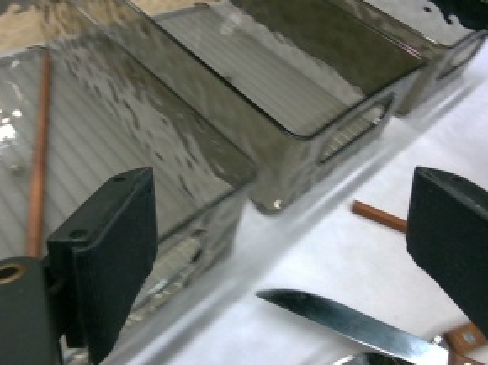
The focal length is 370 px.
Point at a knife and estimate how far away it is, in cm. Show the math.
Position in the image: (360, 327)
Edges: (362, 343), (373, 318)
Span in the image = √((373 - 362)² + (343 - 318)²) = 27 px
Real span ≈ 1.4 cm
Distance from the camera = focal length · real span / span in the image = 370 · 1.4 / 27 = 19.2 cm
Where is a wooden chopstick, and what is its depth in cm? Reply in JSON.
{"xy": [36, 214], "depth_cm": 21.1}
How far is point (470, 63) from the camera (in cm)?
40.5
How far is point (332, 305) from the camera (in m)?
0.20
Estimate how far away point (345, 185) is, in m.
0.28
